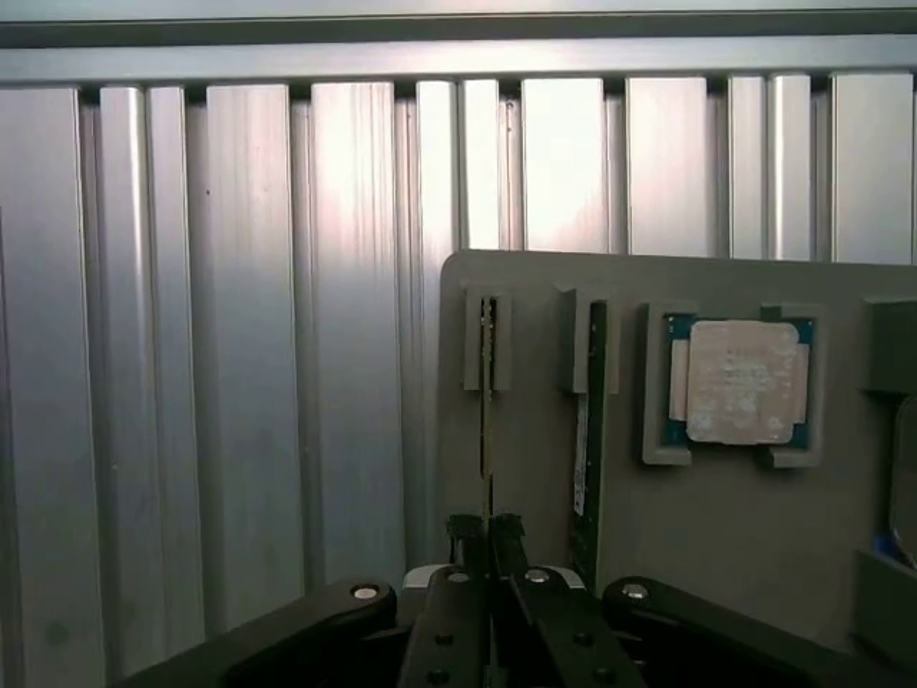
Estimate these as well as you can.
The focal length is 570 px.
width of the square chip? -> 4.2 centimetres
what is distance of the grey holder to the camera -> 21.0 centimetres
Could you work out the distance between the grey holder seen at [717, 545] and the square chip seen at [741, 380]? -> 6.4 centimetres
